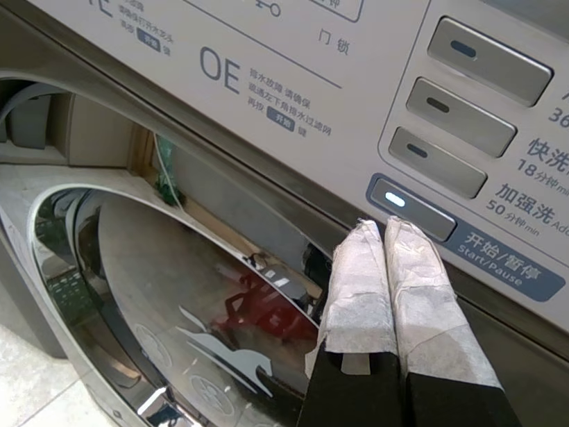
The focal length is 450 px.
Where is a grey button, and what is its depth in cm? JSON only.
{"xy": [463, 47], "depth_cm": 10.7}
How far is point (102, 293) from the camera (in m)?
0.50
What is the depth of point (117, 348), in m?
0.54
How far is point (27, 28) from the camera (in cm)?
19.9
